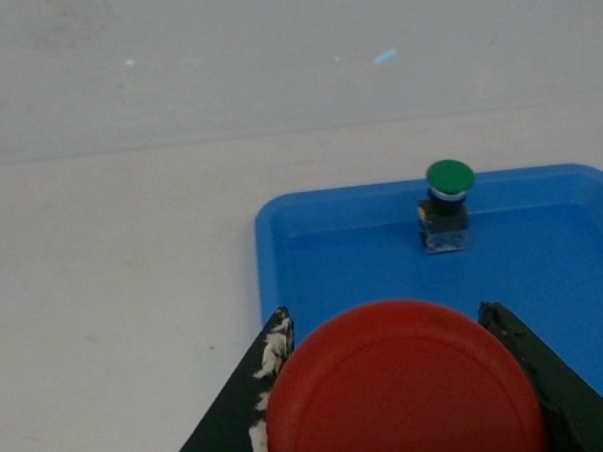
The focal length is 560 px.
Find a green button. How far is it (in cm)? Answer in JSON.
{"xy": [448, 175], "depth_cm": 43.3}
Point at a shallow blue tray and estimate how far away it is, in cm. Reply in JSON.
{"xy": [563, 249], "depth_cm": 47.8}
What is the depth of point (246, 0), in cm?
57.7
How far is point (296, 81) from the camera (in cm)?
62.0
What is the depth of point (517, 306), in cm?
43.1
